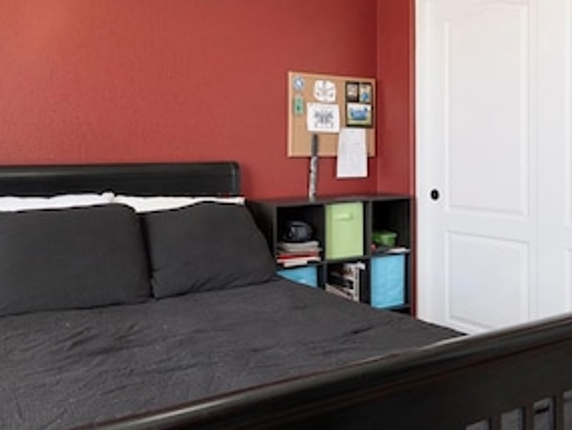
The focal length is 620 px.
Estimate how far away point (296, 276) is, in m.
3.118
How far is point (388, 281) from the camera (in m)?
3.414
